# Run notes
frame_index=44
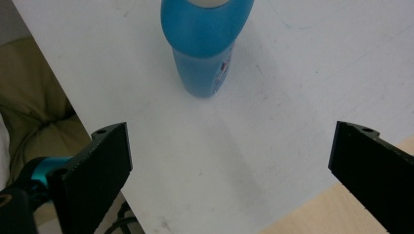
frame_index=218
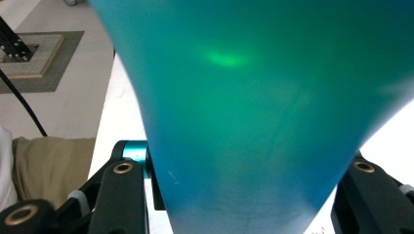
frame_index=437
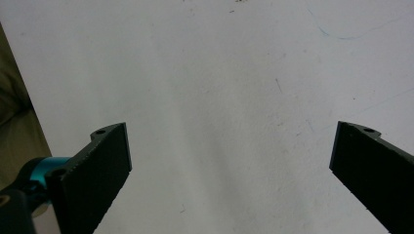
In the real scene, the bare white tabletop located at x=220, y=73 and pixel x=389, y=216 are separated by 6.7in, point to point.
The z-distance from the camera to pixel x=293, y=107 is 8.4in.
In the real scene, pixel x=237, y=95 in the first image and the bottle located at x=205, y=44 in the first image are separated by 6.3in, point to point.
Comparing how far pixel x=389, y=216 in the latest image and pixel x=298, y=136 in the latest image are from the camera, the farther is pixel x=298, y=136 in the latest image.
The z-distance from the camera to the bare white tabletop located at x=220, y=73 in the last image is 8.4in.
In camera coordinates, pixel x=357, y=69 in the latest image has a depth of 8.5in.
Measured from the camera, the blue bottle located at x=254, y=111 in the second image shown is 1.8in away.
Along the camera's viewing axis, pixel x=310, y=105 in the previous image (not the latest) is 1.8in out.
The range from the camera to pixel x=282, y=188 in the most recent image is 8.2in.
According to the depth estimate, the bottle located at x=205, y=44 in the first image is 5.0in from the camera.
